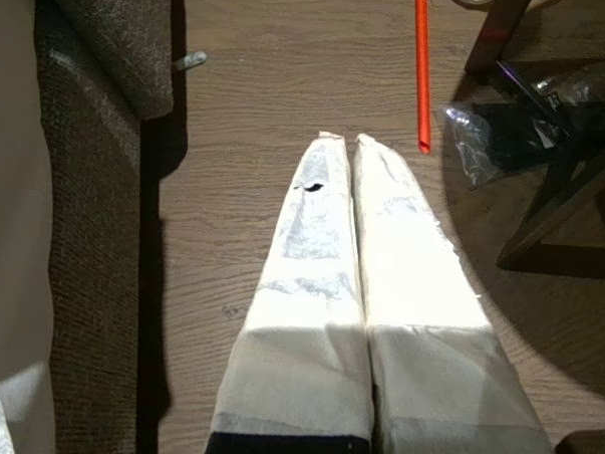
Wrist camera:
depth order pixel (517, 125) vs pixel (105, 427) - farther:
pixel (517, 125)
pixel (556, 346) distance from lens (cm):
68.8
pixel (514, 308) camera distance (cm):
69.7
